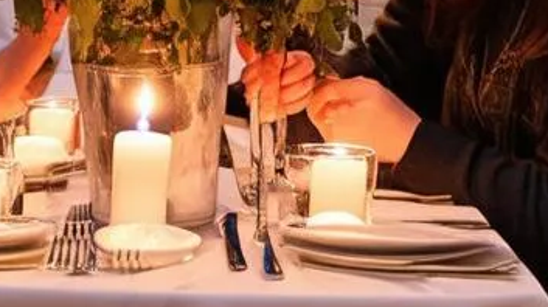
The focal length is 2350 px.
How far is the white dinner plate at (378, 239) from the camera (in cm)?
287.9
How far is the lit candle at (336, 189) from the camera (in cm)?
309.4
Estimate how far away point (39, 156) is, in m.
3.396
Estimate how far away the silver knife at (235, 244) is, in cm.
294.3
